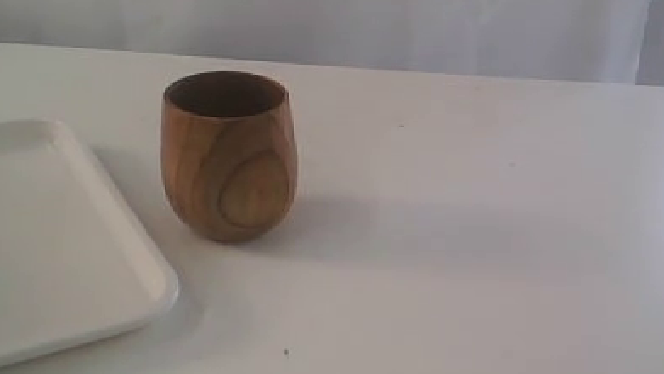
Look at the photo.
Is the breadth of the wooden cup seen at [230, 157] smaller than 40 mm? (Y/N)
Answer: N
